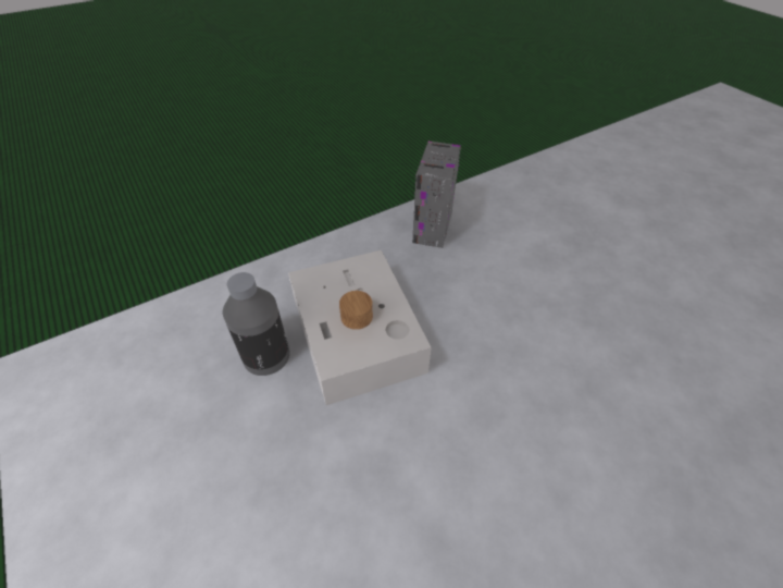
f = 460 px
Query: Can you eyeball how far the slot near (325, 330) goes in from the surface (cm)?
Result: 1.4
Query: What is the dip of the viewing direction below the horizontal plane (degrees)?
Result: 48
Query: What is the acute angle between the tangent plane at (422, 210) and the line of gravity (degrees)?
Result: 0
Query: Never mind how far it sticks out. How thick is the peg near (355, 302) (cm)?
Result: 4.1
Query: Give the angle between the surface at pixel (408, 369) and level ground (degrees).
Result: 90
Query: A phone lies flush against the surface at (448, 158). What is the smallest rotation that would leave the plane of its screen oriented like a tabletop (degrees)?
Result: 0
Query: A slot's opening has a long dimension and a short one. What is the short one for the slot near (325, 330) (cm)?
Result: 1.0
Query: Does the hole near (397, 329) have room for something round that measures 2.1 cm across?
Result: Yep
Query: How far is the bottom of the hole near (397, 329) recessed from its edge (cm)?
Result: 0.8
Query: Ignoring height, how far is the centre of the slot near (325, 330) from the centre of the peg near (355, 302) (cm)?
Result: 4.4
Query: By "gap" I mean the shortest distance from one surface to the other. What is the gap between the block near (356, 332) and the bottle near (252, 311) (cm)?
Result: 2.5
